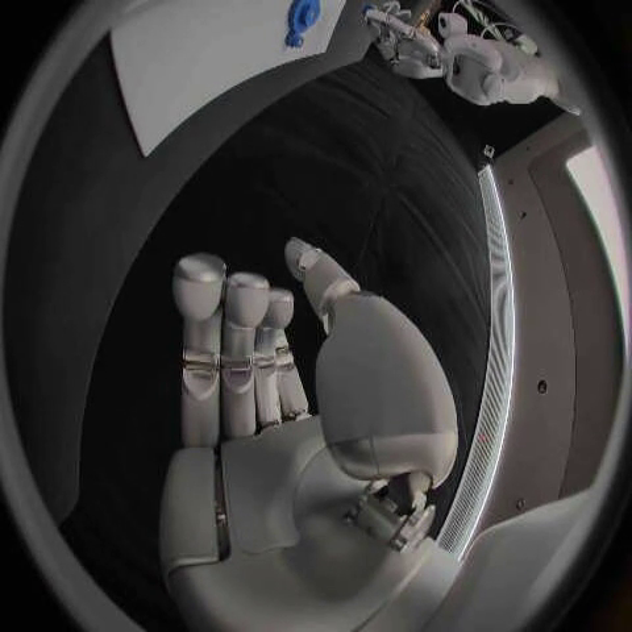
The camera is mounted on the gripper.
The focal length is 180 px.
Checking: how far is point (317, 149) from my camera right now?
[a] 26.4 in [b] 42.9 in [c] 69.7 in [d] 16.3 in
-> a
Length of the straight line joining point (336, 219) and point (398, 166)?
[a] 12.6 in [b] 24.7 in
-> b
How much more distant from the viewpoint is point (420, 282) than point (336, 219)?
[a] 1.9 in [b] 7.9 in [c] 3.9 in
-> b
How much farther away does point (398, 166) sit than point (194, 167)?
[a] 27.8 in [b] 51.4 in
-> a
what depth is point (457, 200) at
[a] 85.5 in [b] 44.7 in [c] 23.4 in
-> b
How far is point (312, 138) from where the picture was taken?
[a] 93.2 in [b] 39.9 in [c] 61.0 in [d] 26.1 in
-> d
